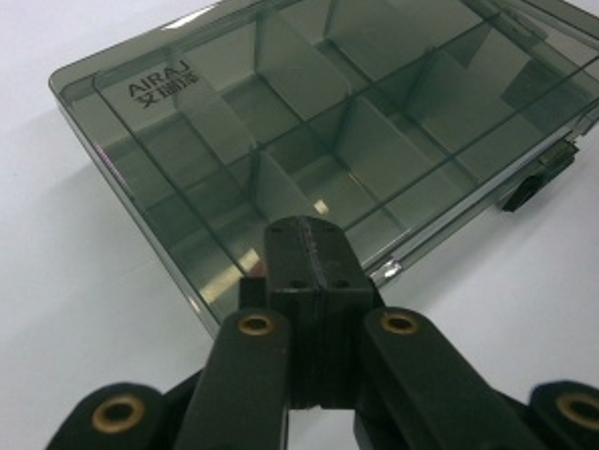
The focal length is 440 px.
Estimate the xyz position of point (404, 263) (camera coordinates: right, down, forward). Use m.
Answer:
(0.036, 0.013, 0.154)

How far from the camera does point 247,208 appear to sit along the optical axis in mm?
193

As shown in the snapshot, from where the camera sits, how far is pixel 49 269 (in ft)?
0.564

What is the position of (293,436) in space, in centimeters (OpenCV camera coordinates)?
(-0.2, 7.7, 15.9)

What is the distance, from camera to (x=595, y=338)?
7.61 inches

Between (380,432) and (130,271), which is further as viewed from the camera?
(130,271)

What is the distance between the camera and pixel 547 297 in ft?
0.651

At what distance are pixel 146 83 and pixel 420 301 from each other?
0.484 feet

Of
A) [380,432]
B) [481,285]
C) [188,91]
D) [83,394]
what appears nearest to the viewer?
[380,432]

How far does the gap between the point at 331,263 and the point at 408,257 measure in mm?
82

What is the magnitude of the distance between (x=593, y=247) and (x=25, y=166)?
0.875 feet

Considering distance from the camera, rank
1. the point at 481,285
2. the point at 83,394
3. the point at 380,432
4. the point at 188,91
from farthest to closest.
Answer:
the point at 481,285, the point at 188,91, the point at 83,394, the point at 380,432

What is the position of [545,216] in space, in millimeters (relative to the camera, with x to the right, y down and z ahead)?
(117, -4, 218)

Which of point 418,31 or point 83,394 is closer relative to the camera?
point 83,394

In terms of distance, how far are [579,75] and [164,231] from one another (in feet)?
0.636

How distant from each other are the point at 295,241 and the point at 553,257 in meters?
0.169

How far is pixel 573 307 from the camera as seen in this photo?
0.651ft

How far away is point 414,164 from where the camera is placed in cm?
17.8

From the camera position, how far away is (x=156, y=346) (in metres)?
0.165

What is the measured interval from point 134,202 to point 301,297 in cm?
9.8

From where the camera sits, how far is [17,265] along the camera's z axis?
17.1cm

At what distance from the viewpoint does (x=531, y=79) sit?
0.218 m

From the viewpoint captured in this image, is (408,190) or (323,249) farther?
(408,190)
